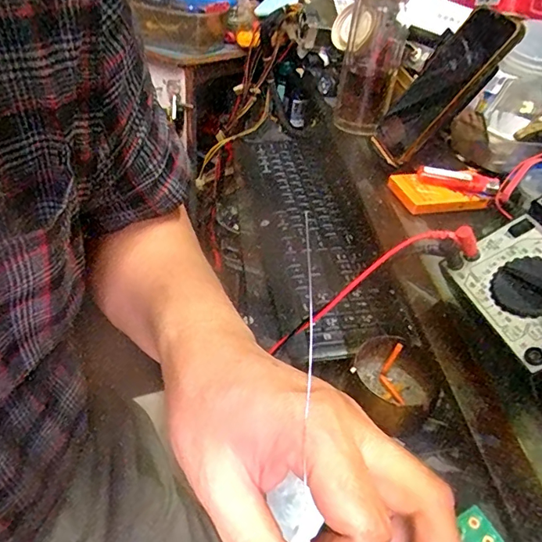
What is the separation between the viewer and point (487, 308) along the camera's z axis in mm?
327

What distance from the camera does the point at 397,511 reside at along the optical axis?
0.193 metres

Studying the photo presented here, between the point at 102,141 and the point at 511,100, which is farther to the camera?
the point at 511,100

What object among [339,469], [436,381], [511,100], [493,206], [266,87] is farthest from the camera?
[266,87]

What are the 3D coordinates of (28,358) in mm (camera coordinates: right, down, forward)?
(-146, 53, 285)

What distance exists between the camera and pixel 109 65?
10.02 inches

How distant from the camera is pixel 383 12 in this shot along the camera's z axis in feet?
1.806

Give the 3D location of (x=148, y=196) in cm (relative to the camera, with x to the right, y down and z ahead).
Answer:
(-8.8, -5.3, 33.9)

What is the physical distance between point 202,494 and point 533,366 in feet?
0.687

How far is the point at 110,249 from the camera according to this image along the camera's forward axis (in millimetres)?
350

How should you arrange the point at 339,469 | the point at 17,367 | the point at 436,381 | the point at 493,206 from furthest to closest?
the point at 493,206 > the point at 436,381 > the point at 17,367 > the point at 339,469

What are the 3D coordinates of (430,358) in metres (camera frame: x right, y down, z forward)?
(0.142, 0.078, 0.434)

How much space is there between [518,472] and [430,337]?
4.84 inches

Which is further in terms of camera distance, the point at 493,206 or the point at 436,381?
the point at 493,206

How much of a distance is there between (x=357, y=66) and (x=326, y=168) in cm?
16.0

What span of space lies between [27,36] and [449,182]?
0.406 meters

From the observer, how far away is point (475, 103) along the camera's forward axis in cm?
50.8

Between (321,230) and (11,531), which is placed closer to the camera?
(11,531)

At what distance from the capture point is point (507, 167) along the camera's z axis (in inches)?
20.47

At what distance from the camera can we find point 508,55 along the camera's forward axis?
0.539 m

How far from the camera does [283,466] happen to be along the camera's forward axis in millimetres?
197

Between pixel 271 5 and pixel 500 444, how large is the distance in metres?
0.874

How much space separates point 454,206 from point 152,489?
43.0 cm
